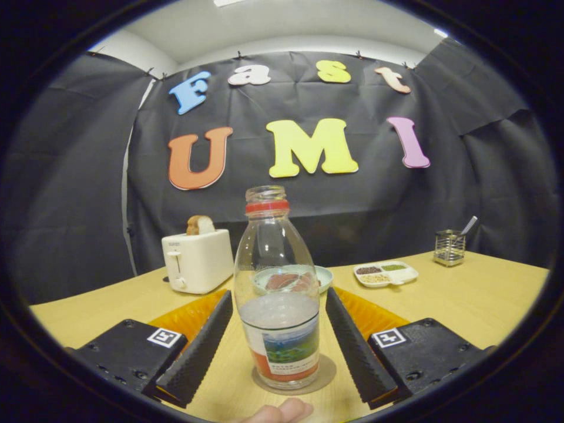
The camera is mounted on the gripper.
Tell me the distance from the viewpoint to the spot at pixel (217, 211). Its depth is about 0.683 metres.
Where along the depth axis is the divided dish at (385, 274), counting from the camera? Roughly 0.386 metres.
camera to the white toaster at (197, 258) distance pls Around 0.386 metres.
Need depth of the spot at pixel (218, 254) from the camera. 0.466 metres from the camera.
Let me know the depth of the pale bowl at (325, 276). Depth: 0.402 metres.
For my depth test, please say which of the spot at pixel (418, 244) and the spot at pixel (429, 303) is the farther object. The spot at pixel (418, 244) is the farther one.
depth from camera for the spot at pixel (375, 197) It's roughly 0.650 metres from the lens.
